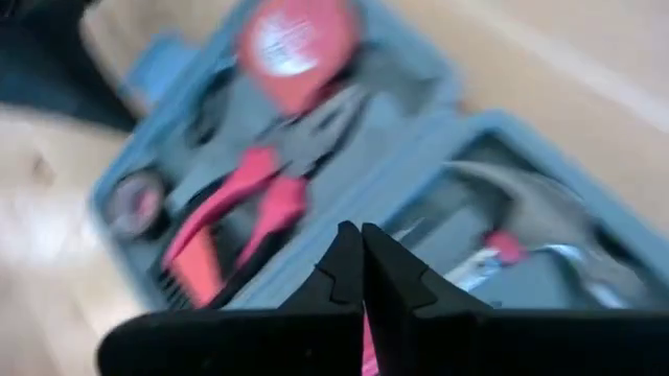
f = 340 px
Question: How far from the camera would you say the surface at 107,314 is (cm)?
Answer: 23.8cm

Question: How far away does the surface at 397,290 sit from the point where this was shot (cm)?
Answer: 6.9cm

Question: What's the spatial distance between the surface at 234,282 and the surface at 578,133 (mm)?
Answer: 175mm

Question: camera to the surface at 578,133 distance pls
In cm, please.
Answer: 14.5cm

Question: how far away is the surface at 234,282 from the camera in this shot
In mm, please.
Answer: 174mm

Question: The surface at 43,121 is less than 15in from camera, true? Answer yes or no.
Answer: Yes

